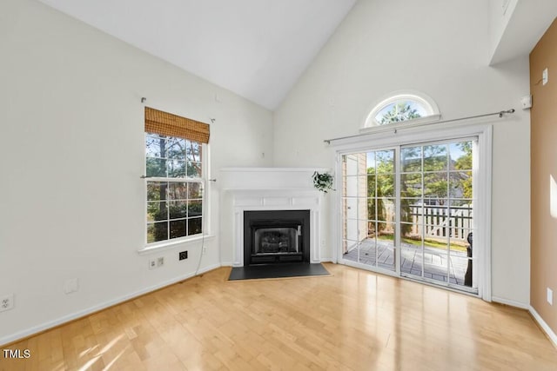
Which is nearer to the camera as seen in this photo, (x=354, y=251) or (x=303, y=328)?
(x=303, y=328)

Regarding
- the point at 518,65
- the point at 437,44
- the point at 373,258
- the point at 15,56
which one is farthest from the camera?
the point at 373,258

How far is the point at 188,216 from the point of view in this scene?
314 cm

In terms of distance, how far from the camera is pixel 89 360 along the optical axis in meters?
1.60

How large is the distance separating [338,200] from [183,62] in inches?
121

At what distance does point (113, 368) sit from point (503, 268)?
12.4ft

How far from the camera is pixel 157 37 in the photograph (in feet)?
8.33

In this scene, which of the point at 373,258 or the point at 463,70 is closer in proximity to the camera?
the point at 463,70

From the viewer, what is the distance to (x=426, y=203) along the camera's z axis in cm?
286

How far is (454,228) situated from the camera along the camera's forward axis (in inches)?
106

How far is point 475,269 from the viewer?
2.56 m

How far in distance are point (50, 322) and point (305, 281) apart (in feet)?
8.79

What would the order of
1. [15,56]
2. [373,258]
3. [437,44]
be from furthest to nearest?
1. [373,258]
2. [437,44]
3. [15,56]

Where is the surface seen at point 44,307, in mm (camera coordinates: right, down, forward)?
(-2139, 1115, 1938)

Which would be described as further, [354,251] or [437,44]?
[354,251]

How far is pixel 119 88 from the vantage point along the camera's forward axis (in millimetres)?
2395

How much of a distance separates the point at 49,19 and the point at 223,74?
1.85m

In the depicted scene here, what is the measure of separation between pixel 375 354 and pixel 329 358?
0.37 m

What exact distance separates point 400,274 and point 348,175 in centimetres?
164

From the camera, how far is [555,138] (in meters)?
1.77

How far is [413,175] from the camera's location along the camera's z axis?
9.73 ft

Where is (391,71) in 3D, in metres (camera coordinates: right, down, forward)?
(1.61, -1.63, 3.02)

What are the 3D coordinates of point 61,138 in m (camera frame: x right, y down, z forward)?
(-2.08, -0.45, 2.03)
